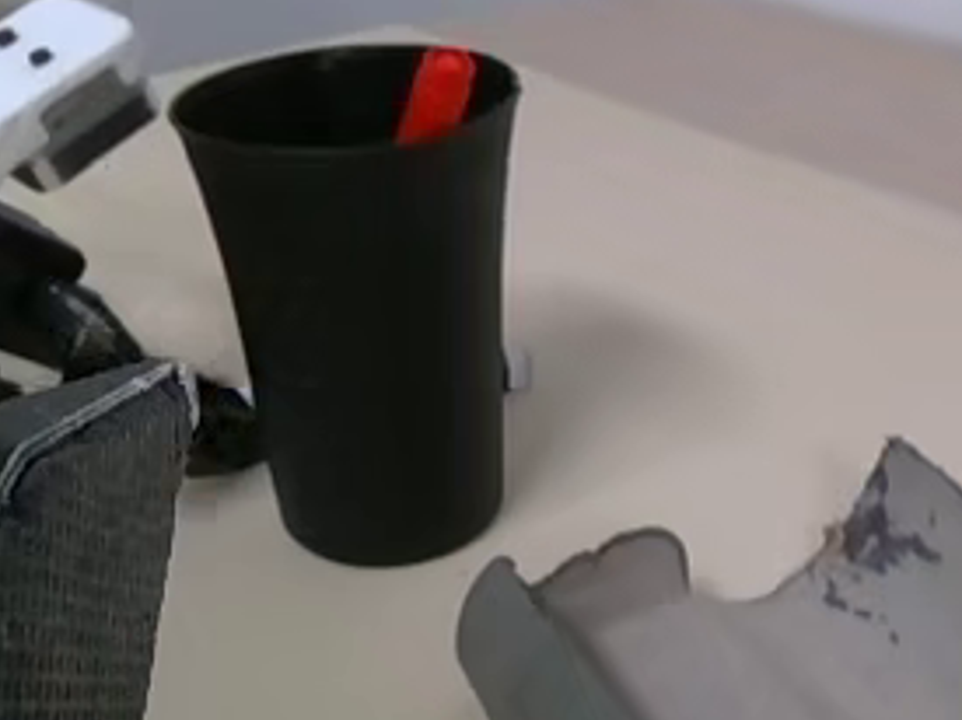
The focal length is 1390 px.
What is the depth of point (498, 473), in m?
0.341
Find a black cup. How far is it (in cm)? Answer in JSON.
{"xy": [393, 358], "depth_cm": 30.3}
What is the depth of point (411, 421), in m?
0.312
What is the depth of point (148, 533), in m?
0.093
